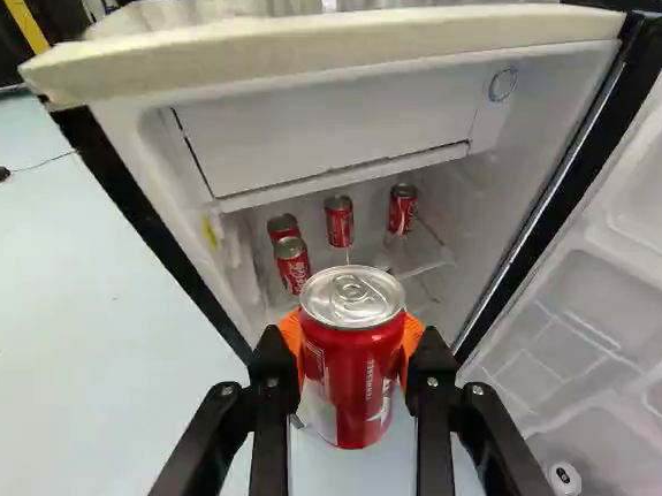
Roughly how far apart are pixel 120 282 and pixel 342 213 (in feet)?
3.352

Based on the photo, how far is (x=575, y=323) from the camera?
0.317 meters

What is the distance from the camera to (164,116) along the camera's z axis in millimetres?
223

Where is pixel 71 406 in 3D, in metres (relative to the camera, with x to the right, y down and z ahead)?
(-0.718, 0.442, 0.781)

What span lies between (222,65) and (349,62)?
0.256 ft

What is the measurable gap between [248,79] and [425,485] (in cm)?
21.8

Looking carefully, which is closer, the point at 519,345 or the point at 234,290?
the point at 234,290

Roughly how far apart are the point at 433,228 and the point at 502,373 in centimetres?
31.2

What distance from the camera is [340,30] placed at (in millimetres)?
177

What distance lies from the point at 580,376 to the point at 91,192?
213.3 cm

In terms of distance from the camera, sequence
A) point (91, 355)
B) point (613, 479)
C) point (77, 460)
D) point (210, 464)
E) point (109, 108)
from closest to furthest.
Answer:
1. point (210, 464)
2. point (109, 108)
3. point (613, 479)
4. point (77, 460)
5. point (91, 355)

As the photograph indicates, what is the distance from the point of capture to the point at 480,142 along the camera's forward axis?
1.243ft

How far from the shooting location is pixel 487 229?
0.447 m

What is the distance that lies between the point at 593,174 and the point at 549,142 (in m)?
0.060

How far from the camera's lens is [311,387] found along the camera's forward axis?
138 millimetres

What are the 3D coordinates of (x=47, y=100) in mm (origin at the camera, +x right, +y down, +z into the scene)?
(-148, -77, 159)

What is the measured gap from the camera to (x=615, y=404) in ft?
1.004

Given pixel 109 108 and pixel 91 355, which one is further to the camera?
pixel 91 355

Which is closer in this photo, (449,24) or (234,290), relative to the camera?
(449,24)

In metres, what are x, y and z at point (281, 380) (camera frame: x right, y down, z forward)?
(-0.022, 0.061, 0.124)

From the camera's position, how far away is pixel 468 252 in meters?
0.510

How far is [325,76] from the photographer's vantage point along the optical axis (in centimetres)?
19.2

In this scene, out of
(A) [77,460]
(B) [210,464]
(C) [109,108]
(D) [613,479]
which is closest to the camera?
(B) [210,464]
